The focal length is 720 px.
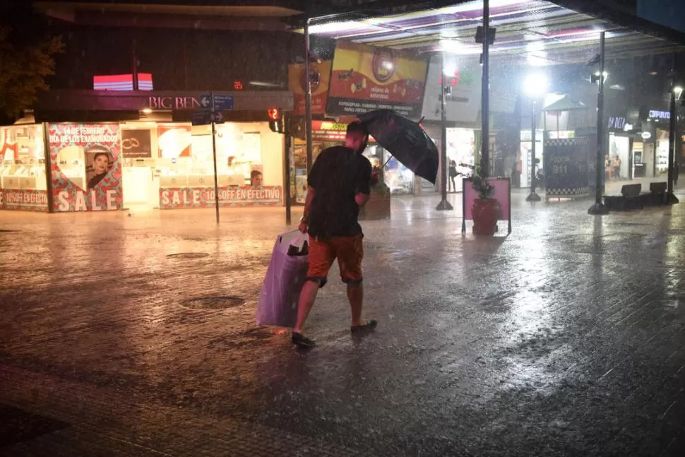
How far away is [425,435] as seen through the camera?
4168 millimetres

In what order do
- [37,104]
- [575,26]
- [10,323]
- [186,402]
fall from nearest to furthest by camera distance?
[186,402] < [10,323] < [575,26] < [37,104]

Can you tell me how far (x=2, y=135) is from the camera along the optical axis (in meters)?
26.3

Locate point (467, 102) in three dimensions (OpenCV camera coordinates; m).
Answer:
(5.69, -5.73, 32.56)

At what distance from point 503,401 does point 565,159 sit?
2387 centimetres

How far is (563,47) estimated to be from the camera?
76.8 ft

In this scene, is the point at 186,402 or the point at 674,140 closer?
the point at 186,402

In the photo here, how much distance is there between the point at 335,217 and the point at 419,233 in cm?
945

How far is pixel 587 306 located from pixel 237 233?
9992 mm

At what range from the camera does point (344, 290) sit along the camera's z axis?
29.2 ft

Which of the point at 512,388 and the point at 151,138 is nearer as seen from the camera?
the point at 512,388

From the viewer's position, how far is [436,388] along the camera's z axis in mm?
5012

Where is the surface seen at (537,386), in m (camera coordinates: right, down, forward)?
(1.36, 1.11, 5.02)

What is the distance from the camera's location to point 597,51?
24391mm

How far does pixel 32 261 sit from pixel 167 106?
12763 millimetres

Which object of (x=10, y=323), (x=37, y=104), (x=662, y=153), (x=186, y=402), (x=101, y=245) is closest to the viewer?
(x=186, y=402)

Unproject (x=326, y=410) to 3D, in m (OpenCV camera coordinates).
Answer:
(-0.10, 1.17, 4.62)

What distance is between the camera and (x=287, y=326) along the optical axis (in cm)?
651

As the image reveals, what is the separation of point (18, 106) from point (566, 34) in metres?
15.9

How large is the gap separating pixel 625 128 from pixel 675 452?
41.8 m

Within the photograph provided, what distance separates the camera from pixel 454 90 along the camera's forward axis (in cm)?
3136

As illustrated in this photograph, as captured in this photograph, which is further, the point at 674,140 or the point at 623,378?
the point at 674,140

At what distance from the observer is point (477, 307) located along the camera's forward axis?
7.67 m
